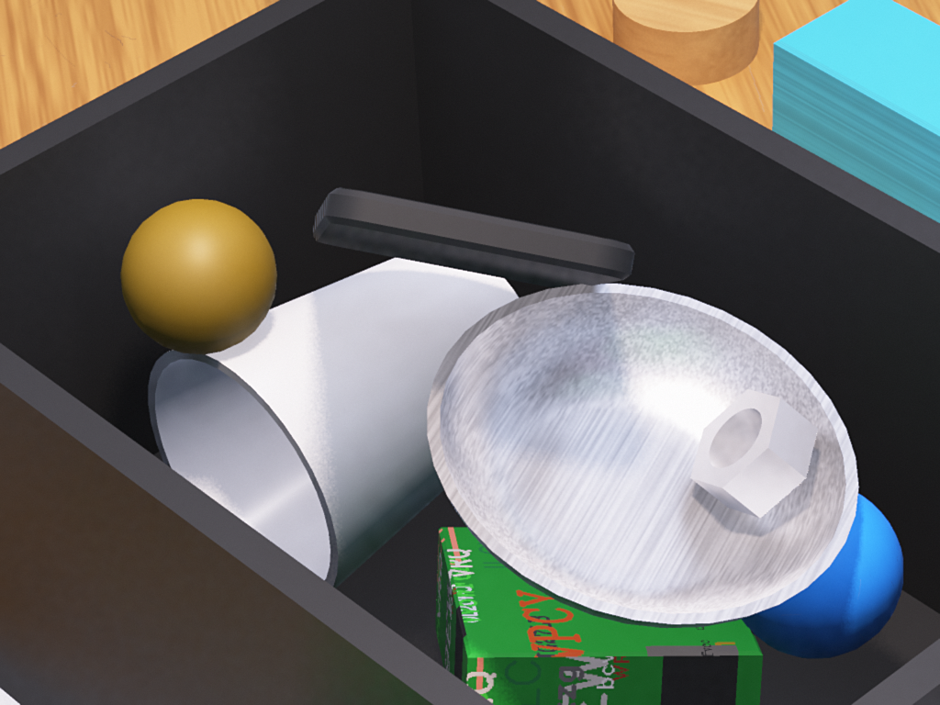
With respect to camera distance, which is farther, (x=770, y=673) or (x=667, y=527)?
(x=770, y=673)

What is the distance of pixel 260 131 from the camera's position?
94.8 centimetres

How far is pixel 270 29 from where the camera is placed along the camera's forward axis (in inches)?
36.71

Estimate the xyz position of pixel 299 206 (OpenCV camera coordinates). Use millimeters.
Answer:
(-48, -41, 974)

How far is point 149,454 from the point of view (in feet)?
2.622

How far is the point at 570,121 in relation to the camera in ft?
3.072

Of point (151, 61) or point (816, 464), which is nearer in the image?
point (816, 464)

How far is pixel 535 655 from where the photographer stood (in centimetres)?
82.3

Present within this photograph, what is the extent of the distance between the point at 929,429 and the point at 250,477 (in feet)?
0.623

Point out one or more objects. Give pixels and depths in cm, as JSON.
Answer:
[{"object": "nut", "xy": [755, 453], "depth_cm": 81.2}, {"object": "bowl", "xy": [614, 450], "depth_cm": 83.7}]

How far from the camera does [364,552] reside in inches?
35.57

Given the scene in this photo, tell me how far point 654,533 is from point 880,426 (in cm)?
9.9

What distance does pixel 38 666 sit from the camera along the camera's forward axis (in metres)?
0.887

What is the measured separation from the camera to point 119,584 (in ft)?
2.705

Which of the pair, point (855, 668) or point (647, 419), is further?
point (855, 668)

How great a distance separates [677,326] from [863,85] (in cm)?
20.3

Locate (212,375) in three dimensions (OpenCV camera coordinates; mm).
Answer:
(-69, 6, 935)

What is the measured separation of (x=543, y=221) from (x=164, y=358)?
0.122 metres
